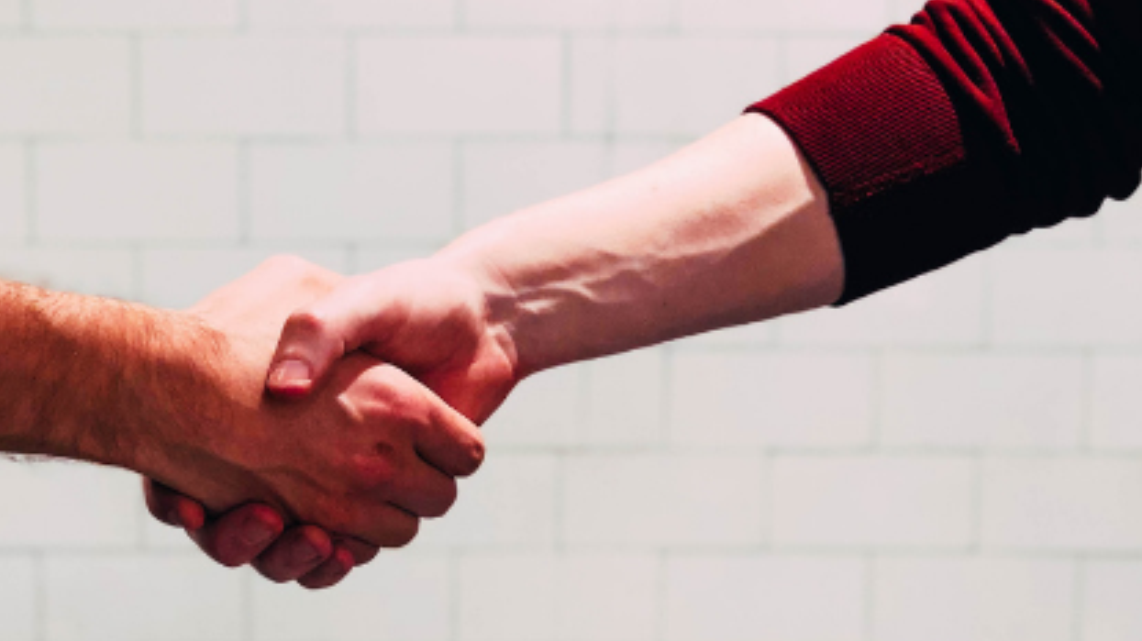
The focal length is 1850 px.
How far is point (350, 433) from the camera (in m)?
0.828
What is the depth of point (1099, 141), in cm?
72.0
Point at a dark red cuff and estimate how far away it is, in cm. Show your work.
Position in the image: (892, 163)
Endpoints: (832, 61), (947, 262)
Size in pixels = √((947 - 832)² + (262 - 61)²) = 232 px
Actual size ≈ 9.4 cm
Depth = focal length · actual size / size in pixels = 1850 · 9.4 / 232 = 75.0 cm
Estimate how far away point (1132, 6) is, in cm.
70.7
